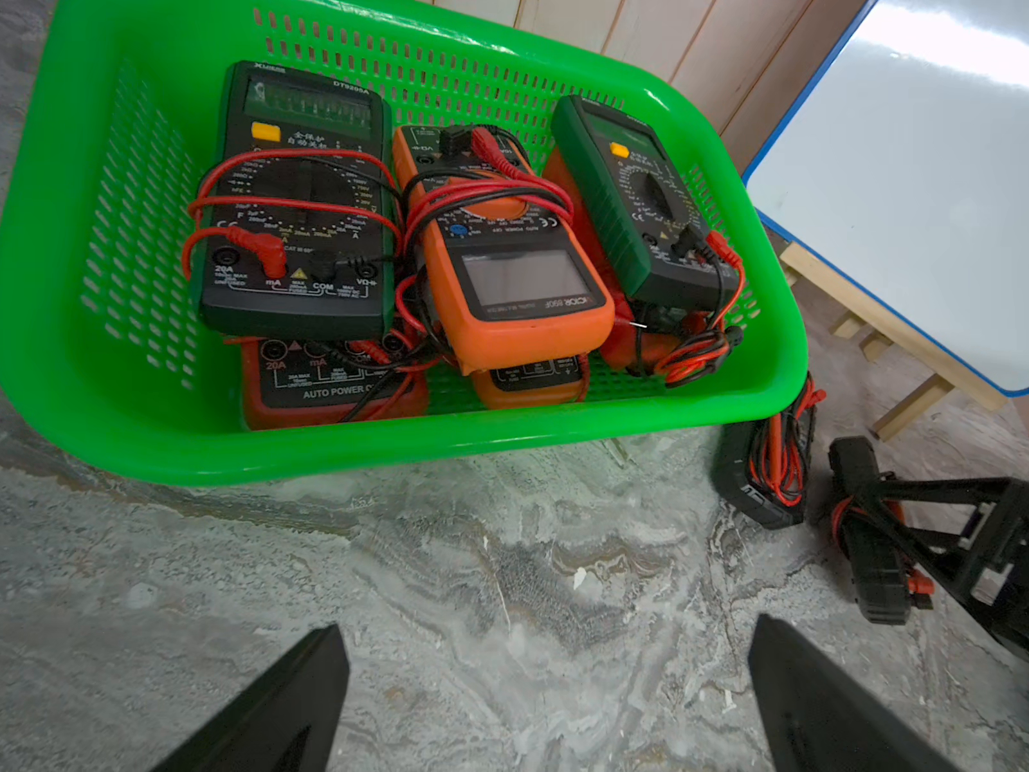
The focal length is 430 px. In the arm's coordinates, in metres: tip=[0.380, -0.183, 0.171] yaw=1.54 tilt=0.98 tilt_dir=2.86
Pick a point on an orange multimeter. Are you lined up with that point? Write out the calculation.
Orange multimeter: at (548, 381)
Going straight down, the gripper lands at: (442, 634)
Offset right in the picture ≈ 0.044 m
Offset up in the picture ≈ 0.128 m
Picture right, in the arm's axes = (cos(yaw), sin(yaw)) = (cos(1.54), sin(1.54)) = (0.031, 1.000)
Picture up, in the arm's axes = (-sin(yaw), cos(yaw)) = (-1.000, 0.031)
Move = offset right × picture right + offset up × picture up = 0.044 × (0.031, 1.000) + 0.128 × (-1.000, 0.031) = (-0.127, 0.048) m
Target = tip + move = (0.380, -0.183) + (-0.127, 0.048) = (0.253, -0.135) m
Distance to move = √((-0.127)² + 0.048²) = 0.136 m
Lined up (within 0.02 m)? 0.136 ≥ 0.02, so no
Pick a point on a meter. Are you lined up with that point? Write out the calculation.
Meter: at (325, 296)
Going straight down, the gripper lands at: (442, 634)
Offset right in the picture ≈ -0.077 m
Offset up in the picture ≈ 0.125 m
Picture right, in the arm's axes = (cos(yaw), sin(yaw)) = (cos(1.54), sin(1.54)) = (0.031, 1.000)
Picture up, in the arm's axes = (-sin(yaw), cos(yaw)) = (-1.000, 0.031)
Move = offset right × picture right + offset up × picture up = -0.077 × (0.031, 1.000) + 0.125 × (-1.000, 0.031) = (-0.127, -0.073) m
Target = tip + move = (0.380, -0.183) + (-0.127, -0.073) = (0.253, -0.256) m
Distance to move = √((-0.127)² + (-0.073)²) = 0.146 m
Lined up (within 0.02 m)? 0.146 ≥ 0.02, so no
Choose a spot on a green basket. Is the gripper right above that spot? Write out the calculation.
Green basket: at (119, 379)
Going straight down, the gripper lands at: (442, 634)
Offset right in the picture ≈ -0.139 m
Offset up in the picture ≈ 0.081 m
Picture right, in the arm's axes = (cos(yaw), sin(yaw)) = (cos(1.54), sin(1.54)) = (0.031, 1.000)
Picture up, in the arm's axes = (-sin(yaw), cos(yaw)) = (-1.000, 0.031)
Move = offset right × picture right + offset up × picture up = -0.139 × (0.031, 1.000) + 0.081 × (-1.000, 0.031) = (-0.085, -0.136) m
Target = tip + move = (0.380, -0.183) + (-0.085, -0.136) = (0.295, -0.319) m
Distance to move = √((-0.085)² + (-0.136)²) = 0.160 m
Lined up (within 0.02 m)? 0.160 ≥ 0.02, so no
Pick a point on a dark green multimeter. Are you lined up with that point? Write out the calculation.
Dark green multimeter: at (651, 226)
Going straight down, the gripper lands at: (442, 634)
Offset right in the picture ≈ 0.082 m
Offset up in the picture ≈ 0.196 m
Picture right, in the arm's axes = (cos(yaw), sin(yaw)) = (cos(1.54), sin(1.54)) = (0.031, 1.000)
Picture up, in the arm's axes = (-sin(yaw), cos(yaw)) = (-1.000, 0.031)
Move = offset right × picture right + offset up × picture up = 0.082 × (0.031, 1.000) + 0.196 × (-1.000, 0.031) = (-0.193, 0.088) m
Target = tip + move = (0.380, -0.183) + (-0.193, 0.088) = (0.187, -0.095) m
Distance to move = √((-0.193)² + 0.088²) = 0.212 m
Lined up (within 0.02 m)? 0.212 ≥ 0.02, so no
